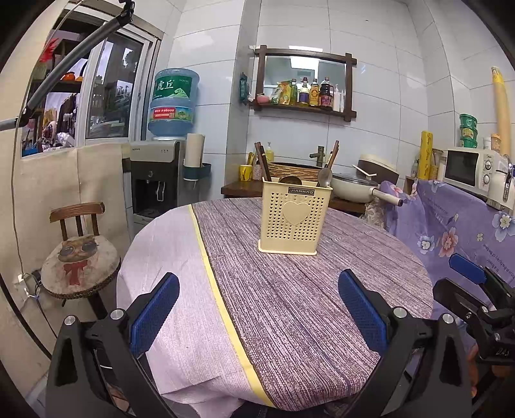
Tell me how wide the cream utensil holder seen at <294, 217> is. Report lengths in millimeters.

About 131 millimeters

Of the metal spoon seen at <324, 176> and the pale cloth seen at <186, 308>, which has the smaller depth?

The pale cloth

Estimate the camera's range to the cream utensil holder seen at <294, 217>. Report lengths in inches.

About 15.5 inches

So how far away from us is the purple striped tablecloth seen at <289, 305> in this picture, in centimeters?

About 27.1 centimeters

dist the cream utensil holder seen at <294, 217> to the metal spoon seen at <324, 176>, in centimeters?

About 11.2 centimeters

